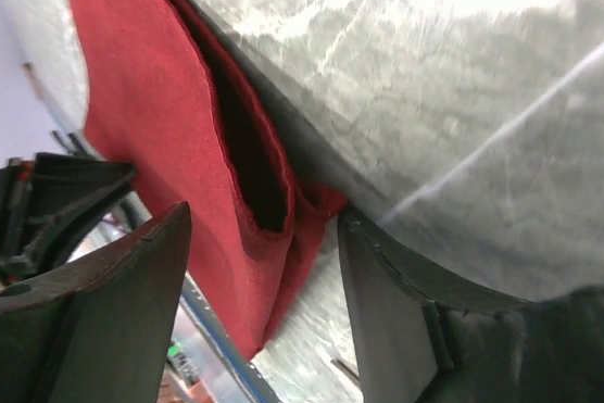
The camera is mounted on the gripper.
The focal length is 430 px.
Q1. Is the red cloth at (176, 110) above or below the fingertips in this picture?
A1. Above.

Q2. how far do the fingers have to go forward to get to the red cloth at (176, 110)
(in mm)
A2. About 80 millimeters.

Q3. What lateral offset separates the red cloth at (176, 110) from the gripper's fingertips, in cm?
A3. Left 4.8 centimeters.

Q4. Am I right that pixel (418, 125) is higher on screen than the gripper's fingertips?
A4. Yes.

